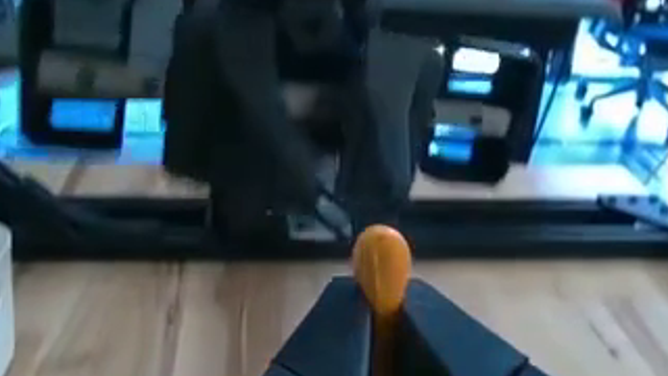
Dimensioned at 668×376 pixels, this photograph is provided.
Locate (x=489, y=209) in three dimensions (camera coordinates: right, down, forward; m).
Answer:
(0.139, 0.020, 0.609)

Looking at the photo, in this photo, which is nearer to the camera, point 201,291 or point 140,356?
point 140,356

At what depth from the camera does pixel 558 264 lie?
0.562 meters

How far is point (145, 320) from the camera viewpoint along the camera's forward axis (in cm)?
46.1

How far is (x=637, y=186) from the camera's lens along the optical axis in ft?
2.189

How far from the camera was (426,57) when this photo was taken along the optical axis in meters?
0.230

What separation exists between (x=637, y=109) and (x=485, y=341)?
147.77 inches

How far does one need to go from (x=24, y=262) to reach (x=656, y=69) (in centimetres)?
354.2

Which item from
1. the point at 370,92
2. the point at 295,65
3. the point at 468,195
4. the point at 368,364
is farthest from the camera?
the point at 468,195

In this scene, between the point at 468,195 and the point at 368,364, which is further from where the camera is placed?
the point at 468,195

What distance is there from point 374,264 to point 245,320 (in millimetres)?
386

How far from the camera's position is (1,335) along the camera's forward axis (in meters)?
0.392

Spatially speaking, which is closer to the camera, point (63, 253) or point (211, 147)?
point (211, 147)

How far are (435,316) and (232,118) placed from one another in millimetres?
140

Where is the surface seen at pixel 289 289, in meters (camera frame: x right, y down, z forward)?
(-0.034, 0.076, 0.508)

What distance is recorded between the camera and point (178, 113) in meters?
0.216

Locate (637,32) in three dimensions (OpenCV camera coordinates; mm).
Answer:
(1512, -775, 3381)

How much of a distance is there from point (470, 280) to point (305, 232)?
13.6 cm

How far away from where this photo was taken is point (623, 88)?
3532 mm

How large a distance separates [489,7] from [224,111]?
0.674 meters

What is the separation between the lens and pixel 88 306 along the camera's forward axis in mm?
471

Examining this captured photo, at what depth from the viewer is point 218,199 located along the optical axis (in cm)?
54.0

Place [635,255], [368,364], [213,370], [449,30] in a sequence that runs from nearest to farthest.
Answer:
1. [368,364]
2. [213,370]
3. [635,255]
4. [449,30]
